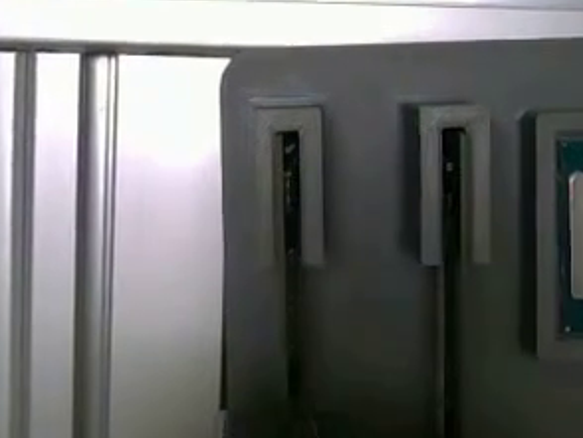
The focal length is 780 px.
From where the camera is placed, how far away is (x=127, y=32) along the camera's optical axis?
199 millimetres

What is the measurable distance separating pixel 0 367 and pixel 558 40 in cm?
16.8

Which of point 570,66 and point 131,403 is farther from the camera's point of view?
point 131,403

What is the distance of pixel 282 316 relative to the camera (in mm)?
190

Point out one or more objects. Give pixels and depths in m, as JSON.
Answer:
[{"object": "grey holder", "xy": [381, 353], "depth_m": 0.196}, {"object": "ram", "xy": [290, 191], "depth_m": 0.185}]

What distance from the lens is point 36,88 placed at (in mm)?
201

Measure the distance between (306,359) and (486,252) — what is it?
0.049m

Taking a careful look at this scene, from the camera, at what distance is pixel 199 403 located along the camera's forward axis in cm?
21.4

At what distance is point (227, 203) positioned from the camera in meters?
0.204

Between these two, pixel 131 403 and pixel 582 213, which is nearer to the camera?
pixel 582 213

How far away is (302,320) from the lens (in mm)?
193

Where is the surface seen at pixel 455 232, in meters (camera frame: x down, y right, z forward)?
(0.003, 0.038, 0.187)

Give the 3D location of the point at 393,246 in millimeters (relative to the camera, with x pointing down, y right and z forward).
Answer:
(6, 25, 195)

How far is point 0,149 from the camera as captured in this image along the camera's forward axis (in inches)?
7.99

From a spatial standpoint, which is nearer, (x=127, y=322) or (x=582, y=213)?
(x=582, y=213)

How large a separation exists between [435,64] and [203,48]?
0.059 meters

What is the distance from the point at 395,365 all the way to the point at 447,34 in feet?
0.276

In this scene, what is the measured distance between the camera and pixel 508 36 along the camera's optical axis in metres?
0.201
